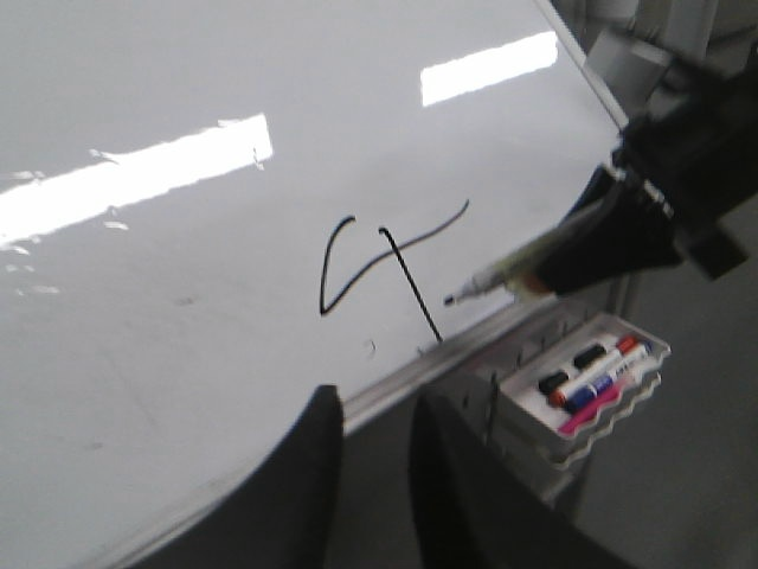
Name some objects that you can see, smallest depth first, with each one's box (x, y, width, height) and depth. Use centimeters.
whiteboard: [0, 0, 616, 568], 36.2 cm
white marker tray: [494, 313, 176, 156], 54.8 cm
pink marker: [558, 382, 66, 54], 55.6 cm
blue marker: [564, 343, 86, 71], 58.5 cm
black marker: [538, 370, 30, 26], 58.9 cm
black marker: [573, 344, 33, 26], 62.7 cm
red marker: [548, 335, 90, 72], 64.9 cm

